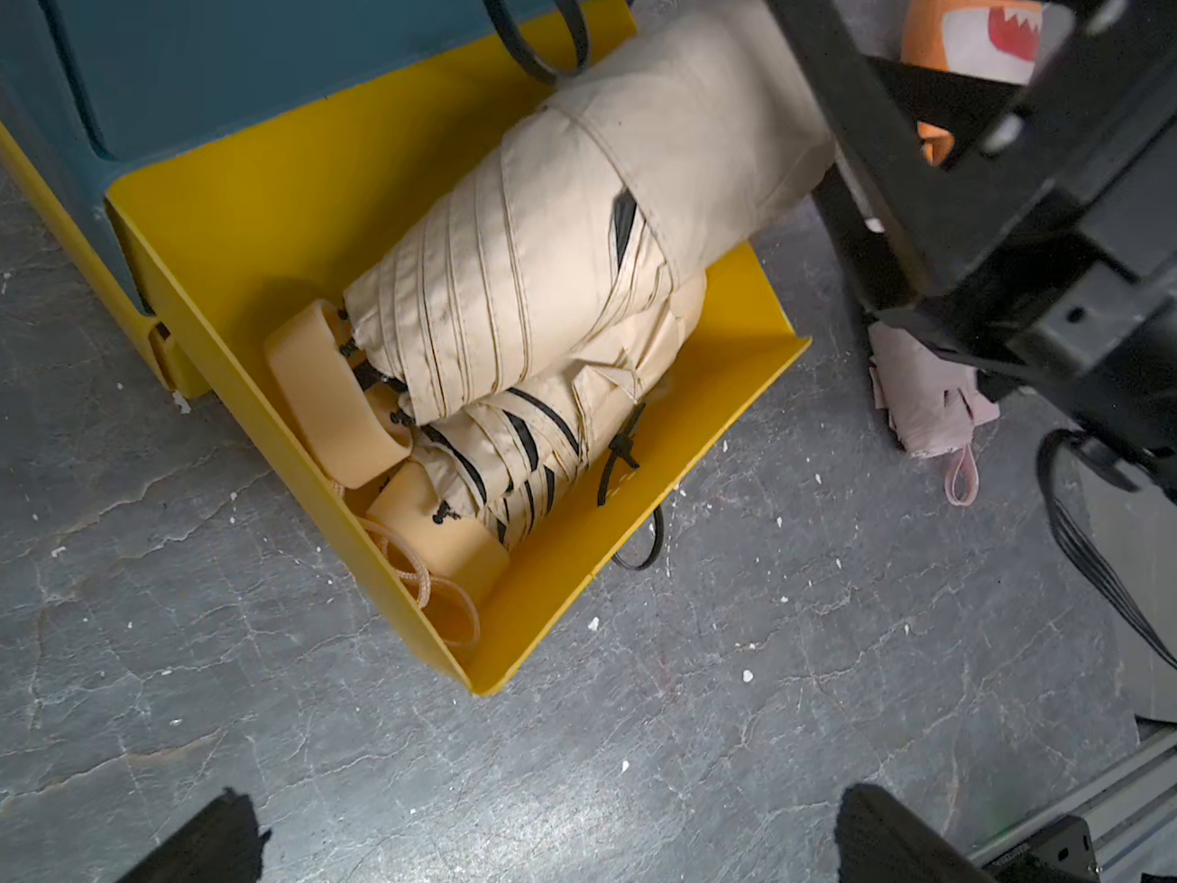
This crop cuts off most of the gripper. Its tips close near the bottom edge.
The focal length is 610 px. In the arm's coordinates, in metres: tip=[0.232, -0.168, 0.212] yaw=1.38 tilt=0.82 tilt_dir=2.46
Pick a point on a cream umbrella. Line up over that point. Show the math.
Cream umbrella: pixel (529, 282)
Where the gripper would land: (346, 709)
Gap right in the picture ≈ 0.017 m
Gap up in the picture ≈ 0.117 m
Picture right, in the arm's axes = (cos(yaw), sin(yaw)) = (cos(1.38), sin(1.38)) = (0.190, 0.982)
Picture up, in the arm's axes = (-sin(yaw), cos(yaw)) = (-0.982, 0.190)
Move = gap right × picture right + gap up × picture up = 0.017 × (0.190, 0.982) + 0.117 × (-0.982, 0.190) = (-0.112, 0.039) m
Target = tip + move = (0.232, -0.168) + (-0.112, 0.039) = (0.120, -0.129) m
Length of the move = √((-0.112)² + 0.039²) = 0.119 m
Lined up before the move (within 0.02 m)? 0.119 ≥ 0.02, so no
